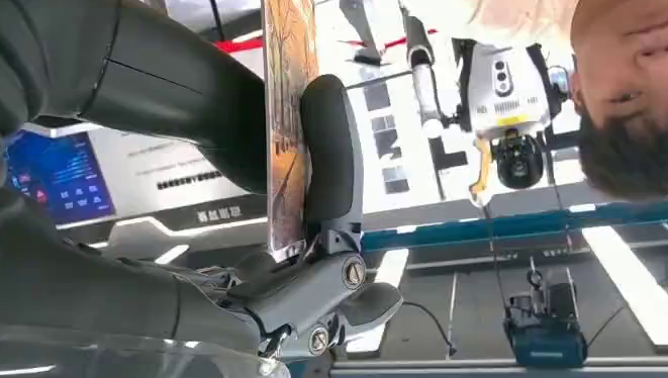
How far is the surface at (x=523, y=92) away from the surface at (x=543, y=63)?
0.13 metres
What's the camera's distance to the surface at (x=521, y=97)?
1.63 metres
what is distance of the surface at (x=481, y=103) to the camera
1.69 metres
Find the real distance, not the image one, between the surface at (x=481, y=103) and the surface at (x=541, y=114).
0.21 metres
How far is the surface at (x=523, y=92) from where the picture was taken?
1.63 metres
